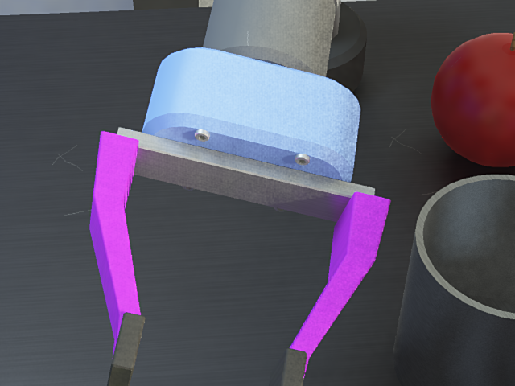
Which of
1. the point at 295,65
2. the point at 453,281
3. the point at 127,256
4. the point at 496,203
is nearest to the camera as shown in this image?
the point at 127,256

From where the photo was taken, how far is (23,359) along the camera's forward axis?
0.454 metres

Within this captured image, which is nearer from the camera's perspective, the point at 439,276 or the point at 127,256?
the point at 127,256

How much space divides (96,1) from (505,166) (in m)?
1.677

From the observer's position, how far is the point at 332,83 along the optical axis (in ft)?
1.106

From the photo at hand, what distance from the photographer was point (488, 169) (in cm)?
55.0

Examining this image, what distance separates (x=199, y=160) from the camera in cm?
32.6

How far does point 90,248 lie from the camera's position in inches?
19.84

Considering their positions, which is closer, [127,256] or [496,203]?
[127,256]

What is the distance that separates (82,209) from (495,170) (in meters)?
0.228

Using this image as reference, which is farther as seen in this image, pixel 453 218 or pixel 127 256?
pixel 453 218

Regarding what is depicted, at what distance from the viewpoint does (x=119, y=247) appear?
303mm

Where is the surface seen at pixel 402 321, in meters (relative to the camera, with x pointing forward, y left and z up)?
(0.431, -0.064, -0.056)

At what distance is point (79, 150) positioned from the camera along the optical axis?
556mm

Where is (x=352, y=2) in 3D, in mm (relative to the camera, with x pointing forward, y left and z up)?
(665, -64, 128)

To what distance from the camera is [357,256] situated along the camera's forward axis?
31.7cm

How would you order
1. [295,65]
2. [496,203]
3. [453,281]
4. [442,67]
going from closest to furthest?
1. [295,65]
2. [496,203]
3. [453,281]
4. [442,67]

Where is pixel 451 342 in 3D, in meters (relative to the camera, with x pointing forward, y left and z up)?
(0.395, -0.078, -0.060)

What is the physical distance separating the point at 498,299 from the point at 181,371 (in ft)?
0.515

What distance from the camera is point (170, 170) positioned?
334 mm

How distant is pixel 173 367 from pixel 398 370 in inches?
4.05

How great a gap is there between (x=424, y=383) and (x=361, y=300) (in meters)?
0.068

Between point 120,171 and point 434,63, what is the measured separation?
34.9 centimetres
